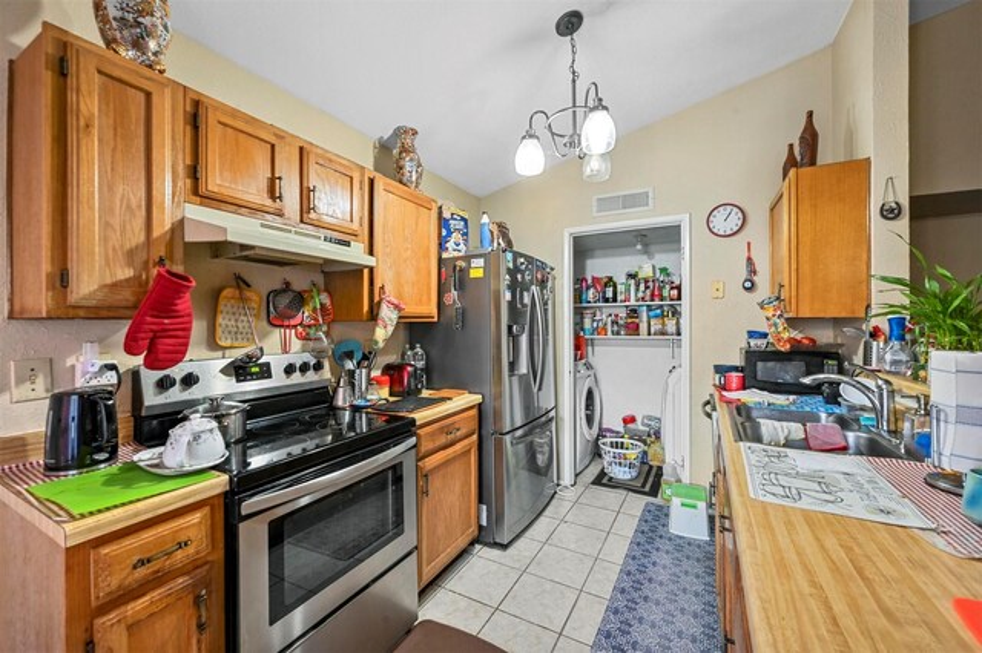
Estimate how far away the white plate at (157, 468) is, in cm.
118.2
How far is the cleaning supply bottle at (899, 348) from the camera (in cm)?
162.5
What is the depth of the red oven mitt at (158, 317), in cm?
124.9
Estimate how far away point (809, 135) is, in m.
2.273
